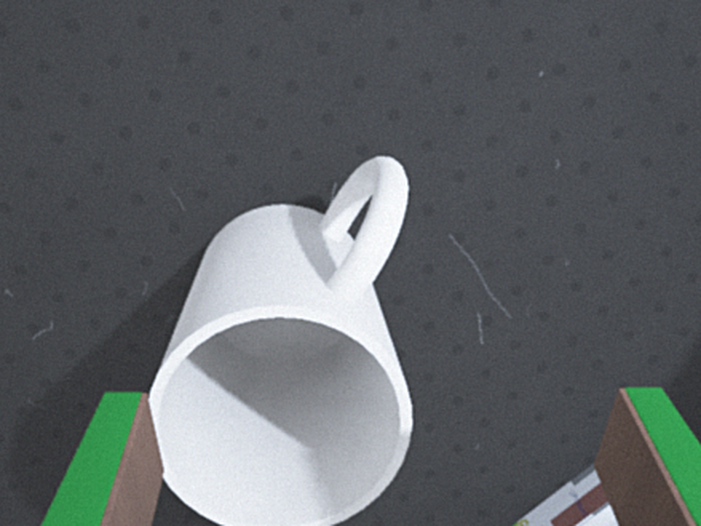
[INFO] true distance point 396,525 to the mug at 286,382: 4.3 in.
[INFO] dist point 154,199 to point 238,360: 2.9 in.
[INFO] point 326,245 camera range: 9.0 in.
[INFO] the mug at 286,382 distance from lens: 10.5 in.
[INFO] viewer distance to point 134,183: 10.3 in.
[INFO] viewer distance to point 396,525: 12.7 in.
